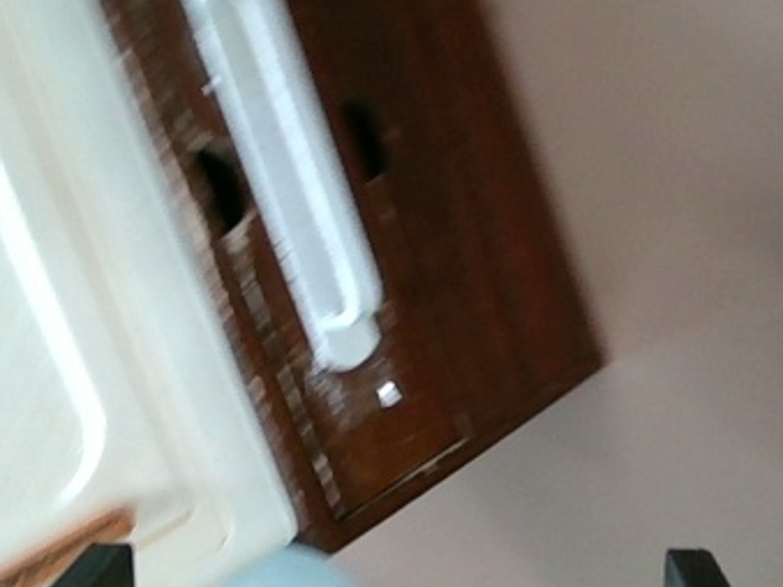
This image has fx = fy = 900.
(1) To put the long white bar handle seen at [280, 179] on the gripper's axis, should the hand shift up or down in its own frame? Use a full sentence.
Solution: In the end effector's frame, the vertical direction toward the long white bar handle seen at [280, 179] is up.
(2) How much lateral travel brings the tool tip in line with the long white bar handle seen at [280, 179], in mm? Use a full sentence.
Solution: The horizontal offset in the image from the tool tip to the long white bar handle seen at [280, 179] is 69 millimeters to the left.
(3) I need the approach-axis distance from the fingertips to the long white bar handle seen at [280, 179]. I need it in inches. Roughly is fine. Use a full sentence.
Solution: For the fingertips to be even with the long white bar handle seen at [280, 179], the arm must advance 10 inches.
